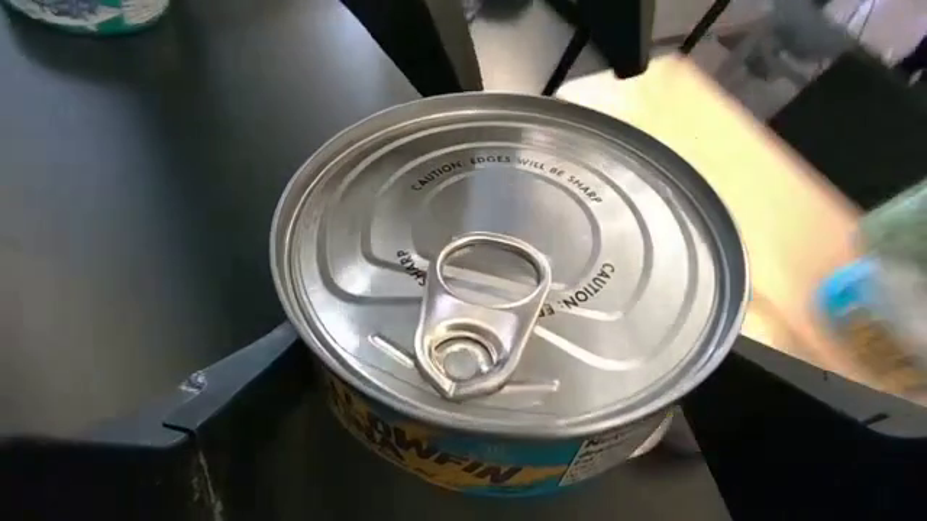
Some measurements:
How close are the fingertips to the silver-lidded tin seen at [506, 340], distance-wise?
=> approximately 3.6 cm
